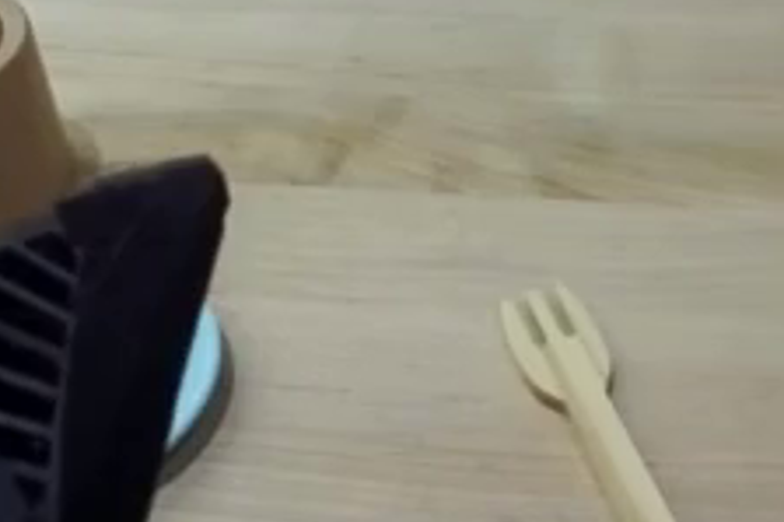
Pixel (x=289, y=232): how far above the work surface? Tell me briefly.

It's 0.0 centimetres up.

